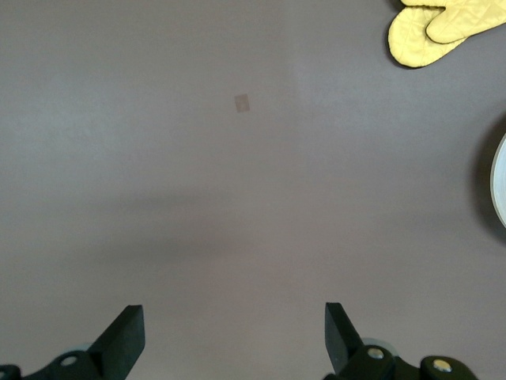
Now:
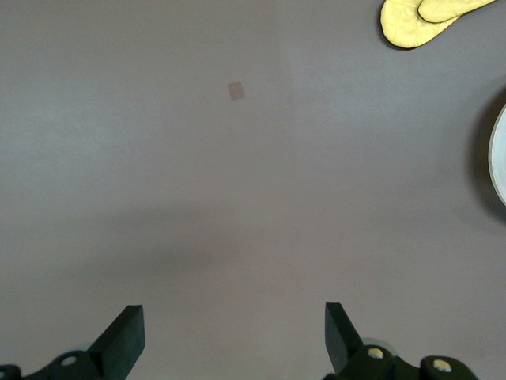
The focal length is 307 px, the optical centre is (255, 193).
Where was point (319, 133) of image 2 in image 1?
[323, 148]
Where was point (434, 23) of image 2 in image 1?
[441, 43]
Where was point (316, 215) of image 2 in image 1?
[316, 228]
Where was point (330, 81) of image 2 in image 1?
[335, 97]
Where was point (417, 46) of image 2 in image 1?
[424, 65]
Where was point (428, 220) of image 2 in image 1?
[428, 237]
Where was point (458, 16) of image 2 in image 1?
[465, 37]
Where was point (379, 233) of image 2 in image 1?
[378, 248]
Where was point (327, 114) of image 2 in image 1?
[331, 129]
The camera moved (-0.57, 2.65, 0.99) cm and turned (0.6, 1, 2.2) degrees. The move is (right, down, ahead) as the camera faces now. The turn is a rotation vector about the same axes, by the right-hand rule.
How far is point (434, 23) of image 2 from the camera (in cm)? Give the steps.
Match in image 1: (441, 43)
Lens distortion: small
Without the rotation = (441, 43) rotated by (-0.6, -1, -2.2) degrees = (427, 42)
Disparity in y = 42 - 23 = 19 px
Pixels from centre = 42 - 193 = -151 px
Depth = (focal length × move down - pixels from centre × move ahead) / disparity = (307 × 2.65 - (-151) × 0.99) / 19 = (813.55 - (-149.49)) / 19 = 963.04 / 19 = 50.7 cm
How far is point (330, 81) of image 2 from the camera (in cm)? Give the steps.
Match in image 1: (335, 97)
Lens distortion: small
Without the rotation = (335, 97) rotated by (-0.6, -1, -2.2) degrees = (325, 98)
Disparity in y = 98 - 81 = 17 px
Pixels from centre = 98 - 193 = -95 px
Depth = (focal length × move down - pixels from centre × move ahead) / disparity = (307 × 2.65 - (-95) × 0.99) / 17 = (813.55 - (-94.05)) / 17 = 907.6 / 17 = 53.4 cm
